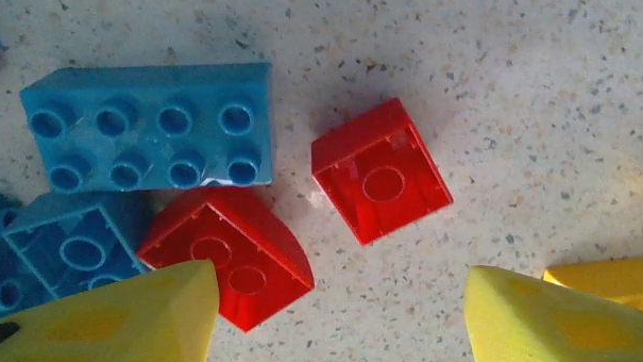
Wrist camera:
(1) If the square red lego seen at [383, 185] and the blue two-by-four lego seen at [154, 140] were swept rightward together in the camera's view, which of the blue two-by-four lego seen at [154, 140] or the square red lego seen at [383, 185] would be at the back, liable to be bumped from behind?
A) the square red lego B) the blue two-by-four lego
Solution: B
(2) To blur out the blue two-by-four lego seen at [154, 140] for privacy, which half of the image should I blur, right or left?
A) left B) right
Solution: A
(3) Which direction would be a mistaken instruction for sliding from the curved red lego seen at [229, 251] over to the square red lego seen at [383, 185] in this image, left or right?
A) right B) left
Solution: B
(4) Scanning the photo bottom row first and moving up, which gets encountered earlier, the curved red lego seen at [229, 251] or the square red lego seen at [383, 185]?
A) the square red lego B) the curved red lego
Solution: B
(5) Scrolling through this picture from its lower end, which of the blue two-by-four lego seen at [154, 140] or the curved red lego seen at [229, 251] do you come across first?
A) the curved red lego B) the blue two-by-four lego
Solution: A
